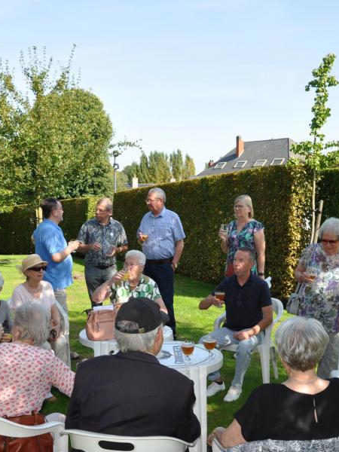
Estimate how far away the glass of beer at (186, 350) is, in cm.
365.0
